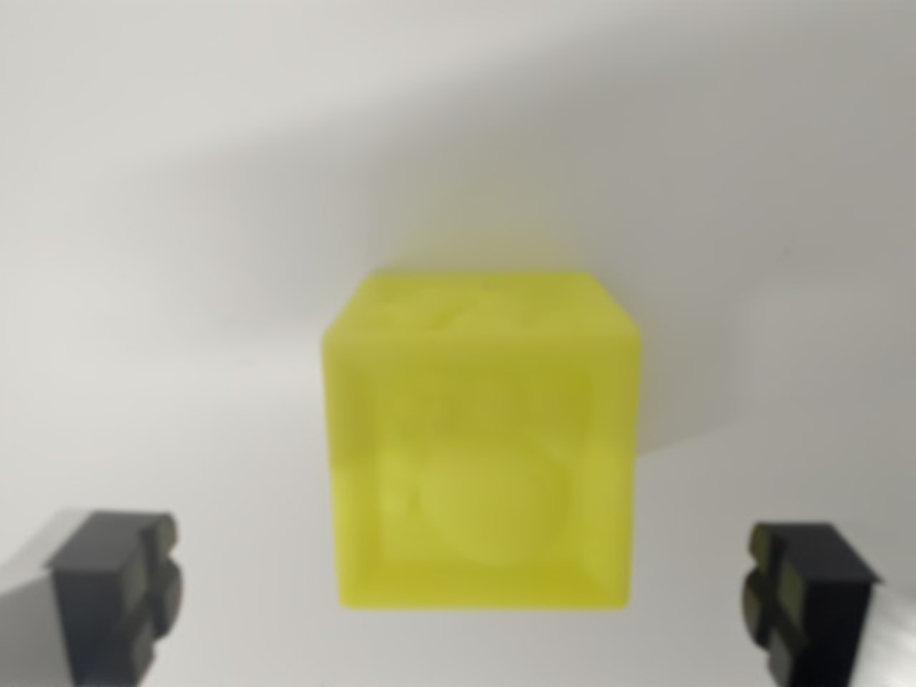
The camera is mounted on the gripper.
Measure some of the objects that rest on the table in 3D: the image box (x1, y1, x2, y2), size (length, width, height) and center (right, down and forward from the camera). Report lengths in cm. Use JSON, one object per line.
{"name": "yellow cube", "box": [323, 272, 640, 608], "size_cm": [5.5, 5.3, 5.3], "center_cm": [0.5, 1.6, 15.4]}

